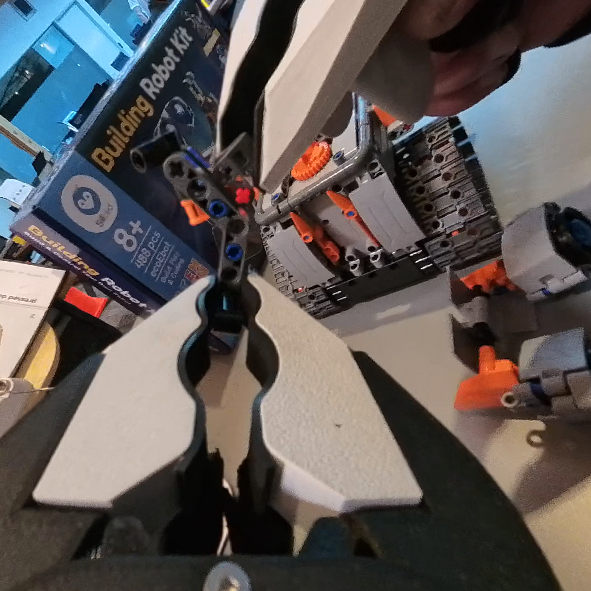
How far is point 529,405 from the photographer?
0.193m

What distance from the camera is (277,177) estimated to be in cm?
11.9

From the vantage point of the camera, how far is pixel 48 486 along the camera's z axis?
57 millimetres

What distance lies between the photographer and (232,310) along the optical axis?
12.6cm

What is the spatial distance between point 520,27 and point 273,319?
161 millimetres

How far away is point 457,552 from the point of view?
0.194 ft

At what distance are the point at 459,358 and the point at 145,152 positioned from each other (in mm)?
177

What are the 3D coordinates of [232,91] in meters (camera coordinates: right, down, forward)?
(-0.023, -0.067, 0.132)

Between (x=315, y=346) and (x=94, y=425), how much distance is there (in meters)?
0.053

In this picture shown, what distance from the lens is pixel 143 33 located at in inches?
171.02

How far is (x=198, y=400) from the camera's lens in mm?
79

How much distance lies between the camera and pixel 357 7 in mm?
107

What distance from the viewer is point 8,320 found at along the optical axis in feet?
0.888

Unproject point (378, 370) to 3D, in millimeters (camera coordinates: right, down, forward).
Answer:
(18, 18, 93)

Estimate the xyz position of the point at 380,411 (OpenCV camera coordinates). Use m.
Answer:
(0.016, 0.024, 0.082)

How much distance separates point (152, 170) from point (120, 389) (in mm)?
310
